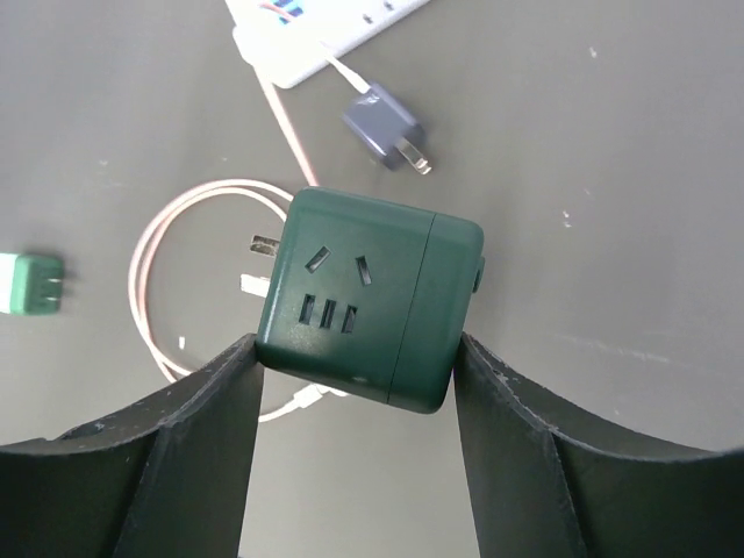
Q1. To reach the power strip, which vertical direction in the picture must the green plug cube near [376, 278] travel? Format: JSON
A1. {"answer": "up"}

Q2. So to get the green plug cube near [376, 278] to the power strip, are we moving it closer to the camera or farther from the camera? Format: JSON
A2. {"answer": "farther"}

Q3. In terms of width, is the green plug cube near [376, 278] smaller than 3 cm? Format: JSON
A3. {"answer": false}

